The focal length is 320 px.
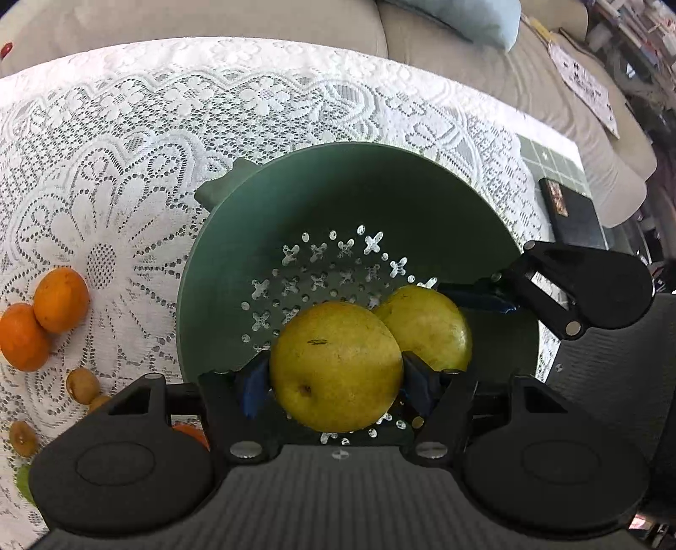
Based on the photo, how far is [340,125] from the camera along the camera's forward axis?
0.882ft

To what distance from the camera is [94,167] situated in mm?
194

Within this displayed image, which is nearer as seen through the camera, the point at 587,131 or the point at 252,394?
the point at 252,394

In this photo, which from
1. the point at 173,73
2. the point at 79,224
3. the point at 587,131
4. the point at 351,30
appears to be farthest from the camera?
the point at 587,131

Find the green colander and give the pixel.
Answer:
(350, 190)

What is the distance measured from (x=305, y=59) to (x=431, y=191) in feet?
0.77

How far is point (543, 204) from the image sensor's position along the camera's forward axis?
0.34m

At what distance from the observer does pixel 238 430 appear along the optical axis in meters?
0.07

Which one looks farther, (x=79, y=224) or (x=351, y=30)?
(x=351, y=30)

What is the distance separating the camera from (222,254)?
0.485 ft

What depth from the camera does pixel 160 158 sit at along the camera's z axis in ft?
0.70

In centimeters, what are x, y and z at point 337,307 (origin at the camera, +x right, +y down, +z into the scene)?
(-0.1, 1.1, 13.5)

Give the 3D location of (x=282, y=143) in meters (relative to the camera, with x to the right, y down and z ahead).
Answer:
(-0.048, -0.118, 0.246)

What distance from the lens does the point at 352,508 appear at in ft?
0.15

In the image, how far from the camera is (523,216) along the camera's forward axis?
31.2 cm

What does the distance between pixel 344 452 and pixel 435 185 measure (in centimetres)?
16.7

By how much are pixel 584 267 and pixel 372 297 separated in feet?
0.49

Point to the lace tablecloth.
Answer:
[126, 140]

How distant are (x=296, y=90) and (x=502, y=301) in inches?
10.37
